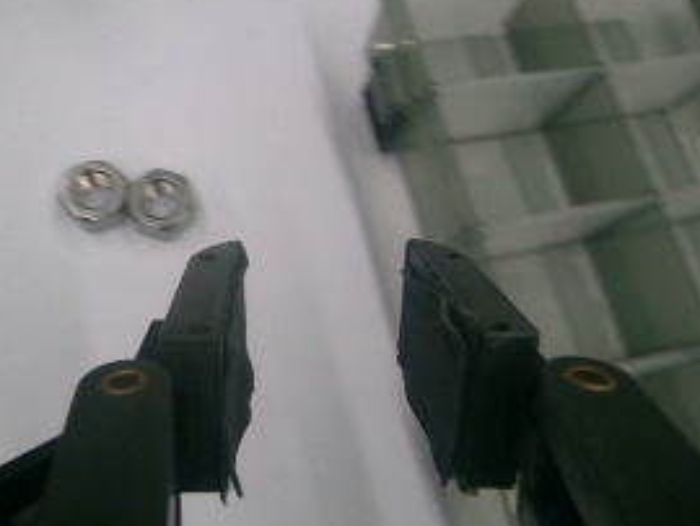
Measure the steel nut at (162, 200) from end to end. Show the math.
Actual size ≈ 2.3 cm
Edge pixels: (138, 226), (185, 178)
Size in the image = √((185 - 138)² + (226 - 178)²) = 67 px
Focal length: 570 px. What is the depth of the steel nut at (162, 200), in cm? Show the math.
Depth = focal length × actual size / size in the image = 570 × 2.3 / 67 = 19.6 cm
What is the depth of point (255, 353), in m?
0.190
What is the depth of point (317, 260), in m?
0.202
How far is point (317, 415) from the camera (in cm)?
18.6
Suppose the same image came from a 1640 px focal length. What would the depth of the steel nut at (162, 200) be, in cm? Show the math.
Depth = focal length × actual size / size in the image = 1640 × 2.3 / 67 = 56.3 cm
